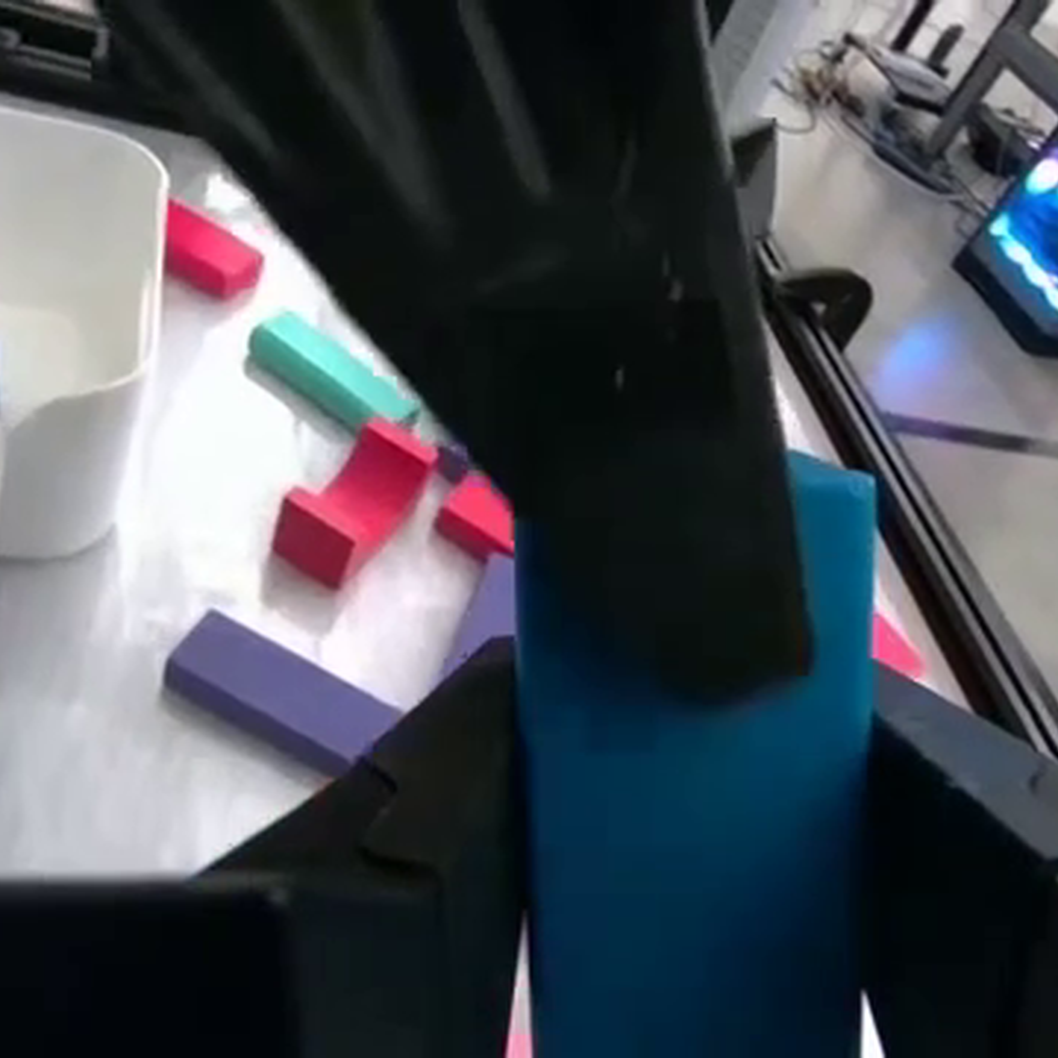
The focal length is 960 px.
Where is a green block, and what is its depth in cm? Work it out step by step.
Position in the image: (298, 354)
Endpoints: (256, 327), (398, 422)
Span in pixels = sqrt((398 - 256)^2 + (422 - 327)^2) = 171 px
Real span ≈ 7.4 cm
Distance = focal length * real span / span in pixels = 960 * 7.4 / 171 = 41.5 cm
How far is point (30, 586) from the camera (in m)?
0.30
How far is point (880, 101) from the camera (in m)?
3.71
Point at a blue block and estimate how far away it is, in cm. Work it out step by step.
Position in the image: (695, 797)
Endpoints: (527, 756), (865, 756)
Span in pixels = 865 - 527 = 338 px
Real span ≈ 2.8 cm
Distance = focal length * real span / span in pixels = 960 * 2.8 / 338 = 8.0 cm
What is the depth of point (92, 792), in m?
0.27
